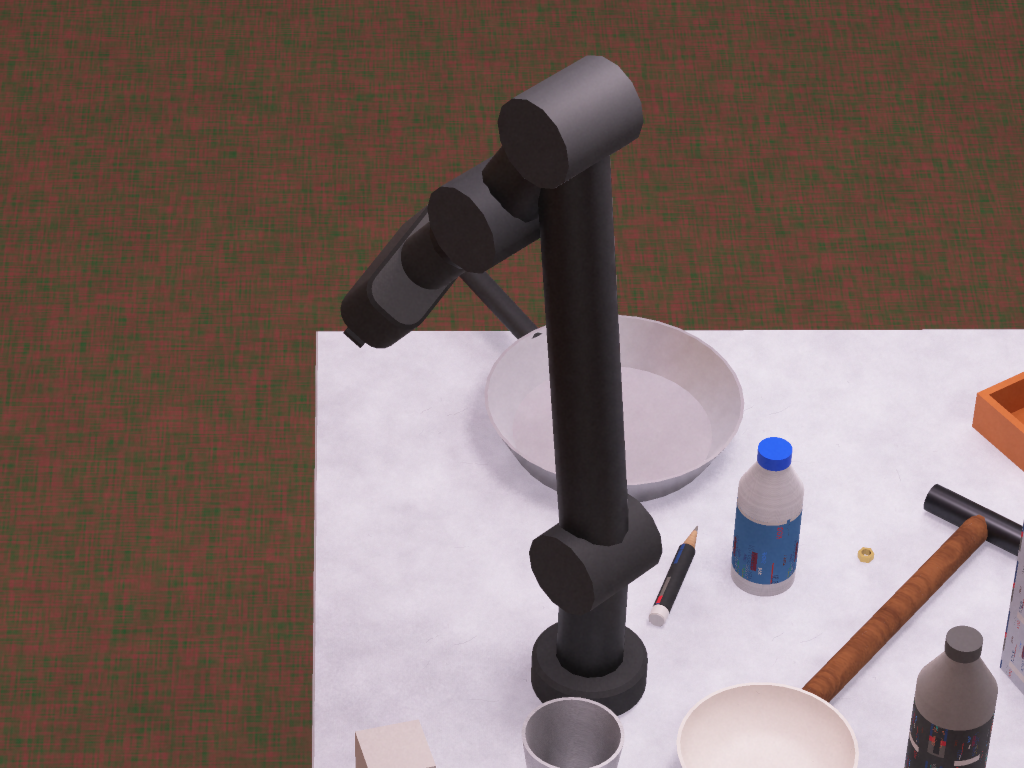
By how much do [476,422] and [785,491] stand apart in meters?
0.36

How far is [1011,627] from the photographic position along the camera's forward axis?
304.8 centimetres

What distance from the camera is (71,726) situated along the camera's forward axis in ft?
12.73

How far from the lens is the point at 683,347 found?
10.998 ft

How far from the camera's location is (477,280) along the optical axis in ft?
11.10

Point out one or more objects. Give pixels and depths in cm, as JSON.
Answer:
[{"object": "hammer", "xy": [919, 584], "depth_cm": 312.9}, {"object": "bottle", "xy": [767, 522], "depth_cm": 309.0}]

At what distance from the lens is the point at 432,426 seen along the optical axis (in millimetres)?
3309

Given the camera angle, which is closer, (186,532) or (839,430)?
(839,430)

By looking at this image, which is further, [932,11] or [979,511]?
[932,11]

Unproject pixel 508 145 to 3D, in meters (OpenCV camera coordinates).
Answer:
(-0.003, -0.182, 2.716)

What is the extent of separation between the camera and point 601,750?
293.1 cm

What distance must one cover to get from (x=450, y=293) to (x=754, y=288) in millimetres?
384

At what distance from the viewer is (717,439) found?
328.6cm

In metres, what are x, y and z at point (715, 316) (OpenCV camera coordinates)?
(0.254, -0.084, 4.441)

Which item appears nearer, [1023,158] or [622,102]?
[622,102]

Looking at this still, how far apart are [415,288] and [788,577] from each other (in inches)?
18.48

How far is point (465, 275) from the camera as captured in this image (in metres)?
3.39

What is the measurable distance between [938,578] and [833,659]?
14.7cm
